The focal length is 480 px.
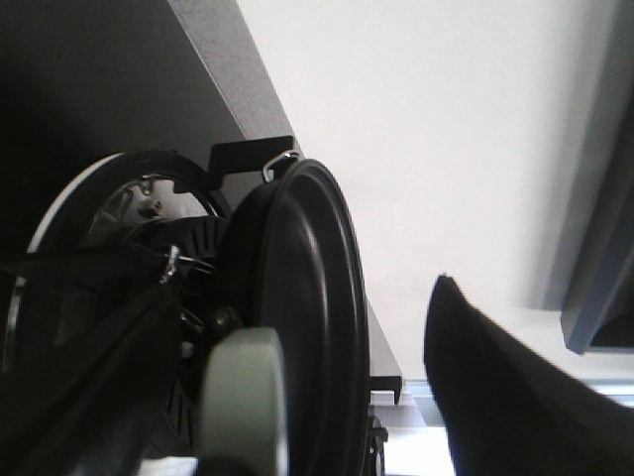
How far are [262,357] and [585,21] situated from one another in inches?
15.62

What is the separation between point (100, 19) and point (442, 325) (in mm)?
207

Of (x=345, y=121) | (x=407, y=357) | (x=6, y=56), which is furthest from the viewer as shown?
(x=407, y=357)

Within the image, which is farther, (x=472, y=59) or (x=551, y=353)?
(x=551, y=353)

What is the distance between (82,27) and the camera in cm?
21.2

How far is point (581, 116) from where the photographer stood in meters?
0.450

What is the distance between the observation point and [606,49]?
0.389 meters

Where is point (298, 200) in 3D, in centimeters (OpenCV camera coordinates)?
(-1.0, -0.8, 25.6)

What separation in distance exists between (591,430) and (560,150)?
0.483 meters

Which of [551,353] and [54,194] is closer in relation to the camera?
[54,194]

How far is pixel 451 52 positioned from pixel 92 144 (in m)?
0.303

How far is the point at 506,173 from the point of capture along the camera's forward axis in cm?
52.7

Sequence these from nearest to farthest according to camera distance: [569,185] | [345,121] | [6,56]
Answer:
[6,56]
[345,121]
[569,185]

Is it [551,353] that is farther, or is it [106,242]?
[551,353]

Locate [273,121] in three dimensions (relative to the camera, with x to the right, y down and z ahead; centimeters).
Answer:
(-4.0, -8.7, 44.6)

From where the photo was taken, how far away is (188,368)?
18.0 centimetres

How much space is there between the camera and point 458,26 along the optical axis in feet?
1.262

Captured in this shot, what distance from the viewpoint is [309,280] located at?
0.921ft

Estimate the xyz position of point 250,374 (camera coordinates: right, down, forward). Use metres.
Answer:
(-0.011, 0.026, 0.080)

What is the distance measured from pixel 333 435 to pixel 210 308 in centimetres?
13.6

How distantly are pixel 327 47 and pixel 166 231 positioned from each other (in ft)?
0.870

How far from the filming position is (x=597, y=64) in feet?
1.317

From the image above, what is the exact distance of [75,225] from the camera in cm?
18.0
